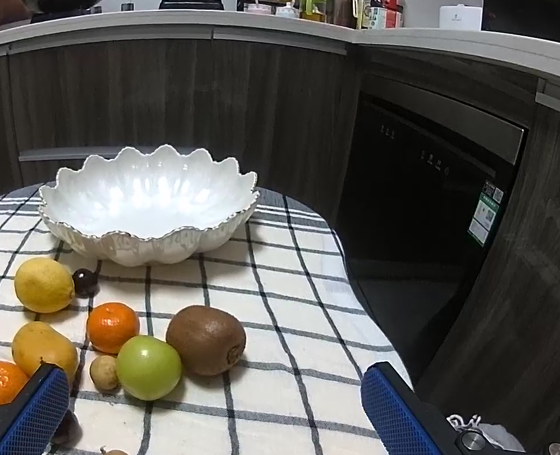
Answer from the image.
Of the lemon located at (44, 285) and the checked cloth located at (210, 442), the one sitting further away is the lemon.
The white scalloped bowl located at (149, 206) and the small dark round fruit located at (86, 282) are 205 mm apart.
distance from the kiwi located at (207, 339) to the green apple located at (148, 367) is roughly 49 mm
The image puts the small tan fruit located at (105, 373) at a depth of 223 mm.
